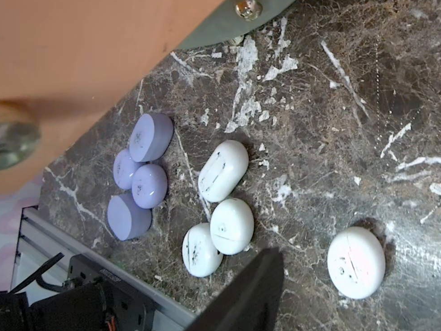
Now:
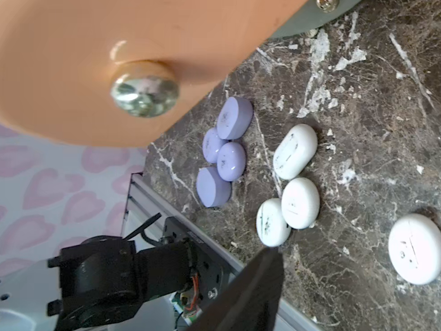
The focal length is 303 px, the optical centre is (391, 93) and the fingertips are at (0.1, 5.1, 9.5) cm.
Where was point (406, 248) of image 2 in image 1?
[346, 263]
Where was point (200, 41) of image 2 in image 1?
[59, 75]
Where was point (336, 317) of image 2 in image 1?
out of view
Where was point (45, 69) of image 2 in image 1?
out of view
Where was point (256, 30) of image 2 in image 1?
[136, 60]
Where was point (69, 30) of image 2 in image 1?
out of view
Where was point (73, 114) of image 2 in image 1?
out of view
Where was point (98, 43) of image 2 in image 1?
out of view
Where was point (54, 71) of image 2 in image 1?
out of view
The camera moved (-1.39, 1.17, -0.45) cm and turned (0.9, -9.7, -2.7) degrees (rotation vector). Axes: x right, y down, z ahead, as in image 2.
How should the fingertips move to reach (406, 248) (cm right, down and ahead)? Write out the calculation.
Same point in image 1: (346, 263)
Lens distortion: small
Corrected for the turn = (346, 263) rotated by (-0.9, 9.7, 2.7) degrees = (389, 266)
Shift in y = 266 − 248 = 18 px
Pixels from centre = 266 − 93 = 173 px
Depth = (focal length × move down − pixels from centre × move ahead) / shift = (303 × 1.17 − 173 × (-0.45)) / 18 = (354.51 − (-77.85)) / 18 = 432.36 / 18 = 24.0 cm
Right of the camera ≈ 1.3 cm
Down from the camera ≈ 11.5 cm
Offset = (right, down, depth) − fingertips = (1.3, 11.5, 24.0) − (0.1, 5.1, 9.5) = (1.2, 6.4, 14.5) cm
Between the fingers? no
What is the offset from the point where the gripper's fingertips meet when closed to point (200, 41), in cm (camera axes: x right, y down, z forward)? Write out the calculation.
Same point in image 1: (59, 75)
Lens distortion: small
Corrected for the turn = (59, 75) rotated by (-0.9, 9.7, 2.7) degrees = (156, 70)
Shift in x = 156 − 200 = -44 px
Pixels from centre = 156 − 391 = -235 px
Depth = (focal length × move right − pixels from centre × move ahead) / shift = (303 × (-1.39) − (-235) × (-0.45)) / (-44) = (-421.17 − 105.75) / (-44) = -526.92 / (-44) = 12.0 cm
Right of the camera ≈ -7.6 cm
Down from the camera ≈ -1.9 cm
Offset = (right, down, depth) − fingertips = (-7.6, -1.9, 12.0) − (0.1, 5.1, 9.5) = (-7.7, -7.0, 2.5) cm
Between the fingers? no
